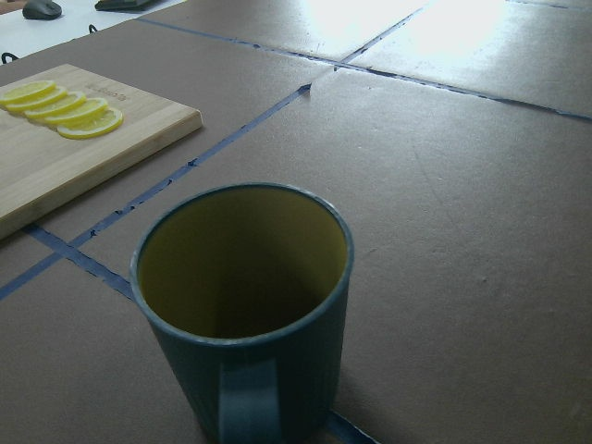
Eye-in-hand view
From where the picture was taken, the spot at pixel (319, 238) is about 7.5 in away.
Measured from the camera, the spot at pixel (90, 175) is 13.9 in away.
The spot at pixel (449, 179) and the spot at pixel (567, 224) are 3.5 in apart.
The distance between the camera and the spot at pixel (286, 263) comes out to 8.3 in.
The camera sees the spot at pixel (449, 179) at a depth of 13.9 in.
